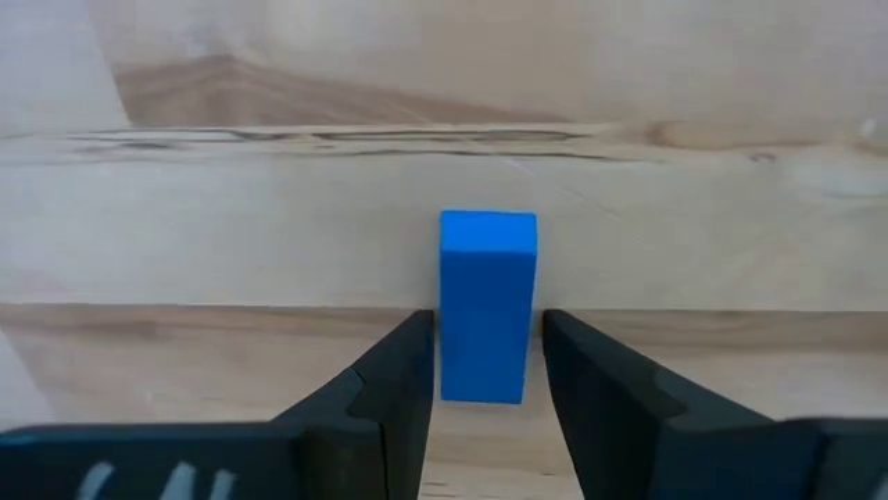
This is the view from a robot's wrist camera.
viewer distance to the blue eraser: 4 in
